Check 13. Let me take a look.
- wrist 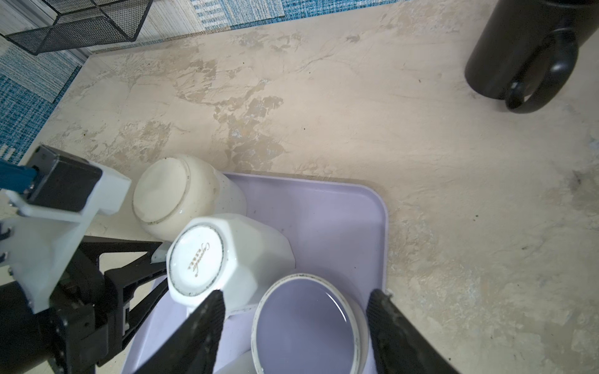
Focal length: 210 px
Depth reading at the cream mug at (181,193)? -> Close to 197 mm.
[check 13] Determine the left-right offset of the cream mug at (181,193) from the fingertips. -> Roughly 104 mm to the left.
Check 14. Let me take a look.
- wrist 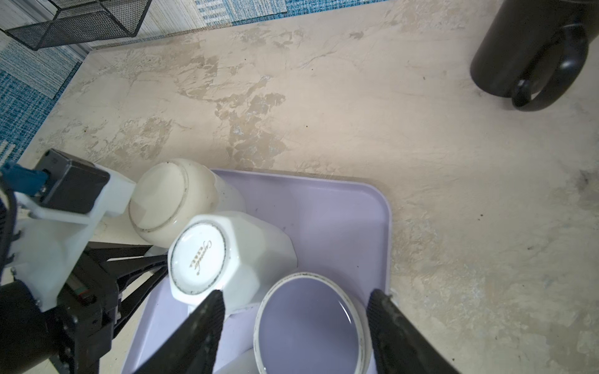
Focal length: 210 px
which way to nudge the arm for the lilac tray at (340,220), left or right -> Looks like right.
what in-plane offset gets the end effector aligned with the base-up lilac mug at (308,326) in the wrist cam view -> 9 mm to the right and 54 mm down, roughly.
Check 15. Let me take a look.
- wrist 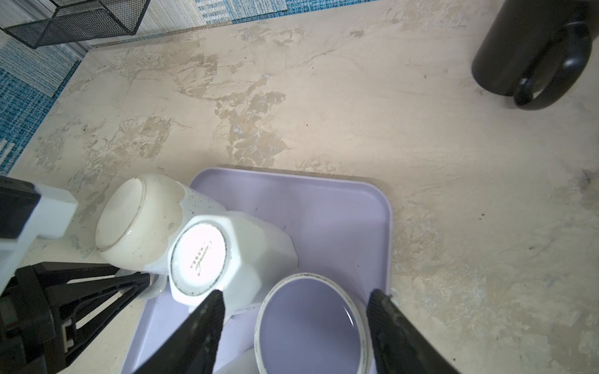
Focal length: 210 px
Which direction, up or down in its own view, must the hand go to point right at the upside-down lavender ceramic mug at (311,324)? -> It's down.
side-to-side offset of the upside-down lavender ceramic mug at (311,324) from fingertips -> I'd say 11 mm to the right.
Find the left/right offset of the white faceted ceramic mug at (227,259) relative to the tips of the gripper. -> Something like 44 mm to the left.
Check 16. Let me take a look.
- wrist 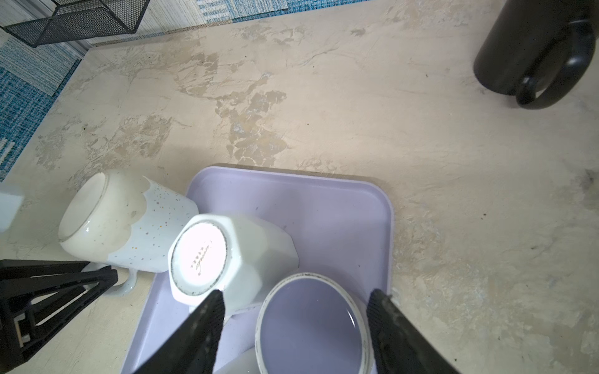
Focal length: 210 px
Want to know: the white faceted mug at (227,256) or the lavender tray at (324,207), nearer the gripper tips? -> My pick is the white faceted mug.
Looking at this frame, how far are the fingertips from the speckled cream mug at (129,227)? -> Close to 190 mm.
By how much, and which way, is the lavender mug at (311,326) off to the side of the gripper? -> 11 mm to the right, approximately.
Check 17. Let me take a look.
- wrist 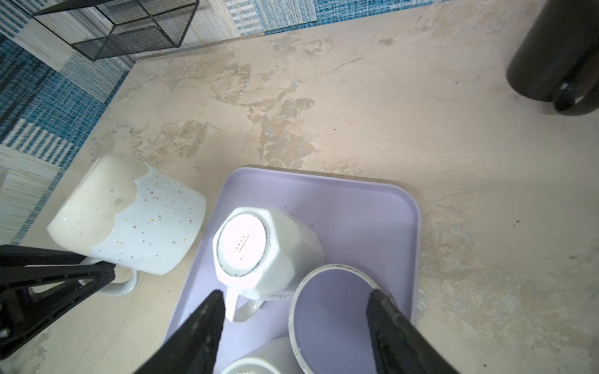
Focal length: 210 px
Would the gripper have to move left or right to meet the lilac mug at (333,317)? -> I'd say right.
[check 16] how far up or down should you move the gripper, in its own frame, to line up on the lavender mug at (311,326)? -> 52 mm down in the tool frame.
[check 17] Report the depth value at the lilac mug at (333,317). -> I'd estimate 149 mm.
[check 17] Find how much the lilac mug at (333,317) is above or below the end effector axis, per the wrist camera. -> Looks like 58 mm down.
